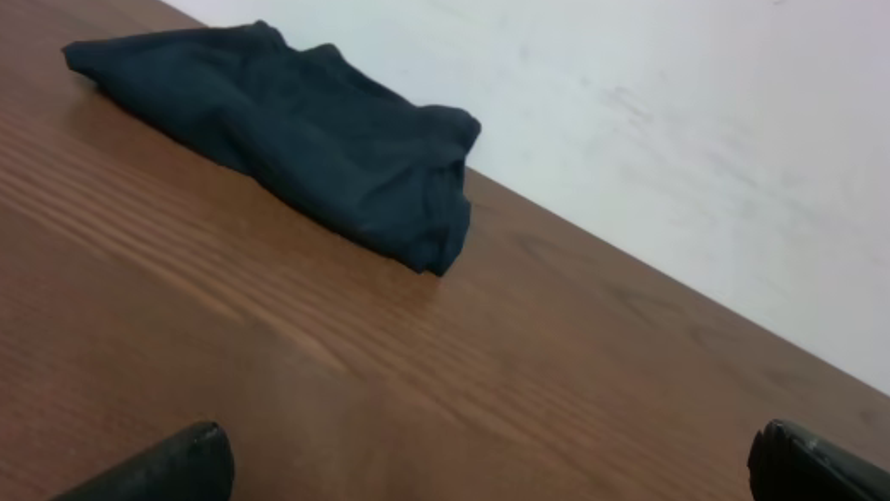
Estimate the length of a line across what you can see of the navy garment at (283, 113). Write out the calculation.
True size: about 26.8 cm
Edges: (129, 37), (469, 205)
Size in pixels = sqrt((469 - 129)^2 + (205 - 37)^2) = 379 px
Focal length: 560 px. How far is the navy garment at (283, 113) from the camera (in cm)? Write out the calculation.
Depth = focal length * true size / size in pixels = 560 * 26.8 / 379 = 39.6 cm
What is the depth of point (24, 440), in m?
0.209
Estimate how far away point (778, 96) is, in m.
0.552
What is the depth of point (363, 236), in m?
0.395
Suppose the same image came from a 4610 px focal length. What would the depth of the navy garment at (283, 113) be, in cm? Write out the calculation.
Depth = focal length * true size / size in pixels = 4610 * 26.8 / 379 = 326.0 cm
